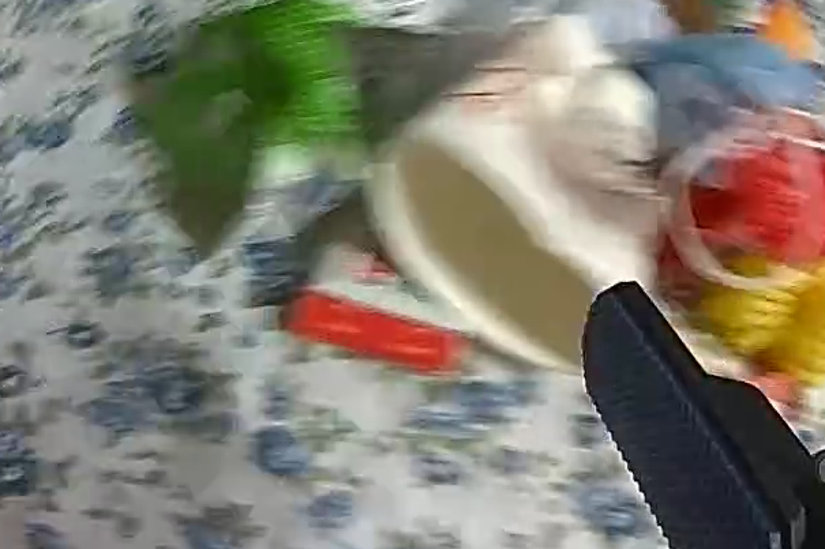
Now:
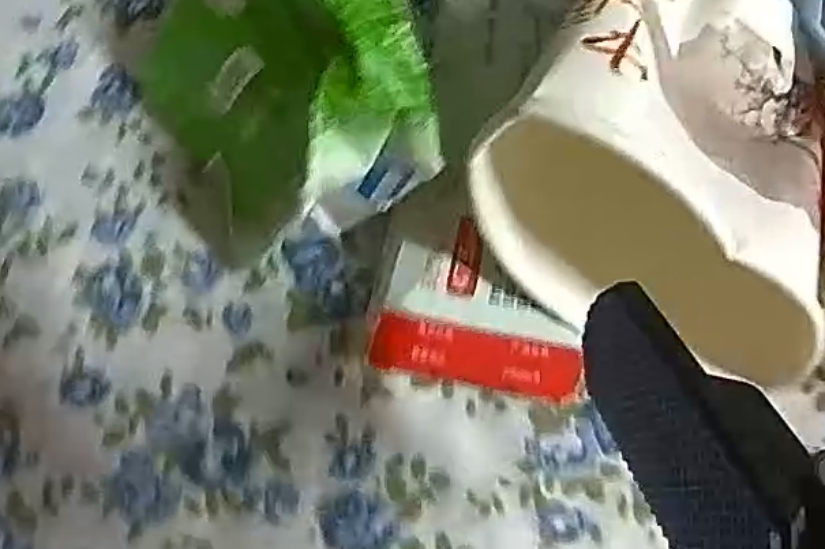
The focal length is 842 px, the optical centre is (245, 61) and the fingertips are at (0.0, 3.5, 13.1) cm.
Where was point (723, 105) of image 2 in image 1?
[581, 163]
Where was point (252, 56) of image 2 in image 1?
[237, 98]
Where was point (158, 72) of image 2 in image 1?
[165, 112]
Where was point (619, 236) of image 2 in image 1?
[495, 249]
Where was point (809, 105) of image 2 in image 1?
[664, 174]
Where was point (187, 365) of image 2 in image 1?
[164, 325]
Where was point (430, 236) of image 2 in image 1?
[356, 240]
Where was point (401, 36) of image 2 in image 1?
[342, 85]
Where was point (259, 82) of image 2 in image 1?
[241, 120]
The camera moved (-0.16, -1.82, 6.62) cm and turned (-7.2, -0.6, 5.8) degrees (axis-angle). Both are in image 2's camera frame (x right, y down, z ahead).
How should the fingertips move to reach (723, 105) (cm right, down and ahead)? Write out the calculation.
Match in image 1: (581, 163)
Lens distortion: too large to triangulate
Depth ≈ 15.0 cm
Right of the camera ≈ 9.6 cm
Down from the camera ≈ 0.9 cm
Offset = (right, down, depth) - fingertips = (9.6, 0.9, 15.0) - (0.0, 3.5, 13.1) = (9.6, -2.6, 1.9) cm
Between the fingers? no
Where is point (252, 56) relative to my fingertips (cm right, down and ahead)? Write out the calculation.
Match in image 1: (237, 98)
Lens distortion: small
With the camera's turn undone = (237, 98) rotated by (7.2, 0.6, -5.8) degrees = (244, -8)
Parallax in y = -8 - 56 = -64 px
Pixels from centre = -8 - 61 = -69 px
Depth = (focal length × move down - pixels from centre × move ahead) / parallax = (842 × (-1.82) - (-69) × 6.62) / (-64) = (-1532.44 - (-456.78)) / (-64) = -1075.66 / (-64) = 16.8 cm
Right of the camera = (x - centre x) × depth / focal length = (252 - 245) × 16.8 / 842 = 0.1 cm
Down from the camera = (y - centre y) × depth / focal length = (56 - 61) × 16.8 / 842 = -0.1 cm
Offset = (right, down, depth) - fingertips = (0.1, -0.1, 16.8) - (0.0, 3.5, 13.1) = (0.1, -3.6, 3.7) cm
Between the fingers? no
